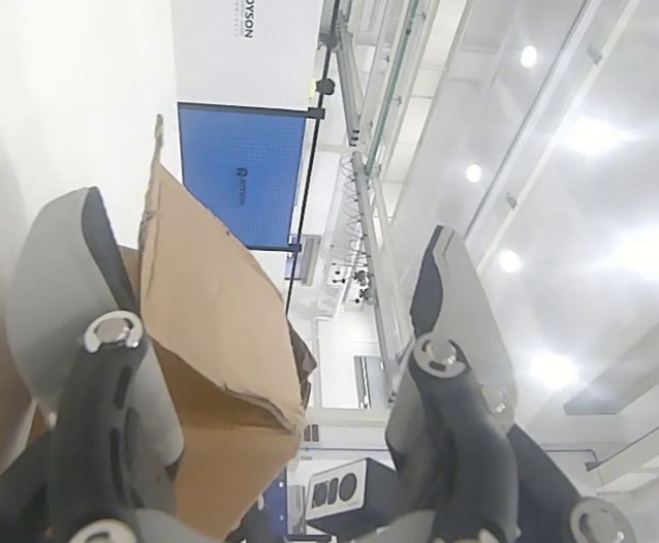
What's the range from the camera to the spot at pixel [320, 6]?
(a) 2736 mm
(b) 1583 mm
a
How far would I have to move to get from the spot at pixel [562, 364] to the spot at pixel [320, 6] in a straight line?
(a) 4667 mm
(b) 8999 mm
a
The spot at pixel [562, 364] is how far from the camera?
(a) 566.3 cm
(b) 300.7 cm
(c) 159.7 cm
a
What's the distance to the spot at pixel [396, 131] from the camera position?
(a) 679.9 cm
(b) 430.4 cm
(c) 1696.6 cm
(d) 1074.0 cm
a
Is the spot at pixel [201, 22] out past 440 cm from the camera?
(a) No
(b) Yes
a
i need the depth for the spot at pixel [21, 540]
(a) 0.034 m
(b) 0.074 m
b
